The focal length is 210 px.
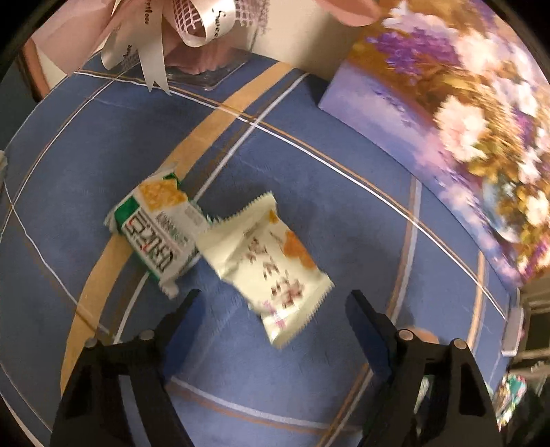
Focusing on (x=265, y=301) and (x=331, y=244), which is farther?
(x=331, y=244)

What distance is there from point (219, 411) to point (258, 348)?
2.40 inches

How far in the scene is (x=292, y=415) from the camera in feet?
0.397

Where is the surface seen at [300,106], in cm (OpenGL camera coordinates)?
(3.0, 14.7, -20.6)

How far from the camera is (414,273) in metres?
0.180

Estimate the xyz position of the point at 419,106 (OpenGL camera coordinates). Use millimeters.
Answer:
(154, 137, -152)

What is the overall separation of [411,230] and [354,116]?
142 mm

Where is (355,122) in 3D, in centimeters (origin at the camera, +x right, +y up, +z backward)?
(9.4, 13.1, -20.6)

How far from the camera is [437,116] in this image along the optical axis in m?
0.147

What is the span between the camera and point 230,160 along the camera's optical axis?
0.547 feet

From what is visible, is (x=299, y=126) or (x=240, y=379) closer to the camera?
(x=240, y=379)

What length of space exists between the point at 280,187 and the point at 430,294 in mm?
196

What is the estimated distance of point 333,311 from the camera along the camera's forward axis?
152mm

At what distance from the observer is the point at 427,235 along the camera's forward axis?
19.9cm

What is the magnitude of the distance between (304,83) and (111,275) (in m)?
0.301

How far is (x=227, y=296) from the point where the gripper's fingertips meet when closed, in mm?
33

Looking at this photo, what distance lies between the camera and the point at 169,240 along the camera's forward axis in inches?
4.53

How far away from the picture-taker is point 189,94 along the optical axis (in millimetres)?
179

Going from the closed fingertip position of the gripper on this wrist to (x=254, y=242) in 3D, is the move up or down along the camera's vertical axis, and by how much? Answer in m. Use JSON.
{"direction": "up", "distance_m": 0.031}

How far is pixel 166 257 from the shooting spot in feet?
0.368

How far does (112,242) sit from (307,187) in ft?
0.548

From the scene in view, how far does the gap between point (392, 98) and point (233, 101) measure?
170 millimetres

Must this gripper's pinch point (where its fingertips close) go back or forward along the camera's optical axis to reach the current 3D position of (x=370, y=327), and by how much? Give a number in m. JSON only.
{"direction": "back", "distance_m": 0.052}

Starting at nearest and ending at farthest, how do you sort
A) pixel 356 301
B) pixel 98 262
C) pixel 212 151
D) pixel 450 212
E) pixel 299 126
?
pixel 356 301, pixel 98 262, pixel 212 151, pixel 299 126, pixel 450 212

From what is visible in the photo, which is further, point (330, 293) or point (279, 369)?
point (330, 293)

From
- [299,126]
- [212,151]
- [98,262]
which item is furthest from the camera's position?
[299,126]

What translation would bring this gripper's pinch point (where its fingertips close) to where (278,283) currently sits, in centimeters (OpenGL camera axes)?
(0.3, 0.5, 0.3)
